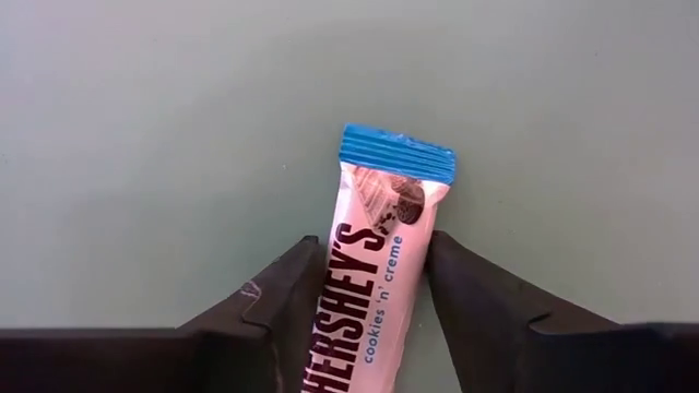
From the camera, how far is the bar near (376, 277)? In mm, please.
It's roughly 92 millimeters from the lens.
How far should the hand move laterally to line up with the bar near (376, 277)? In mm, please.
Approximately 3 millimeters to the left.
